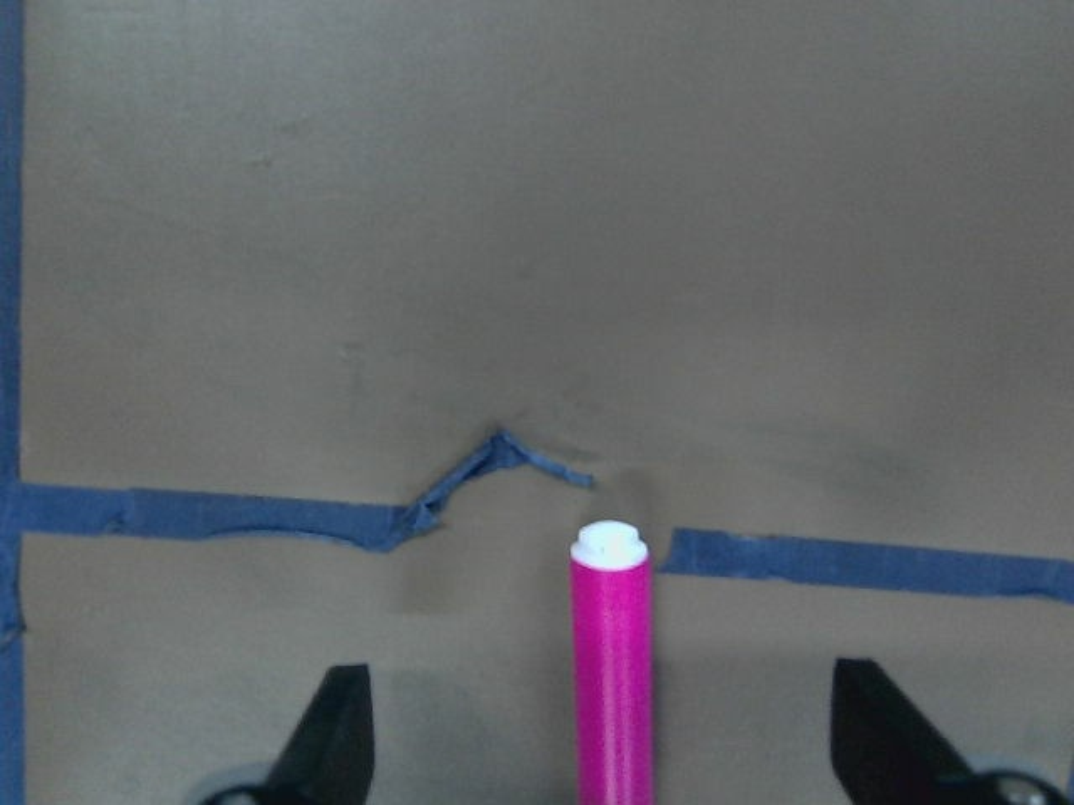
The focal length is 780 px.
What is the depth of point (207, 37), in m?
0.144
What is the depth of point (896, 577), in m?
0.168
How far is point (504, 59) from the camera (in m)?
0.148
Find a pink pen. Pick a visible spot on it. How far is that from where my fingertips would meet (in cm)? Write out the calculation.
Where the fingertips would meet: pixel (599, 688), depth ≈ 16.0 cm
Pink pen: pixel (609, 554), depth ≈ 15.1 cm
Ahead = object depth - fingertip depth = 15.1 - 16.0 = -0.9 cm
Right of the fingertips ≈ 0.1 cm
Down from the fingertips ≈ -2.9 cm
Total distance = sqrt(ahead^2 + right^2 + down^2) = sqrt((-0.9)^2 + 0.1^2 + (-2.9)^2) = 3.0 cm
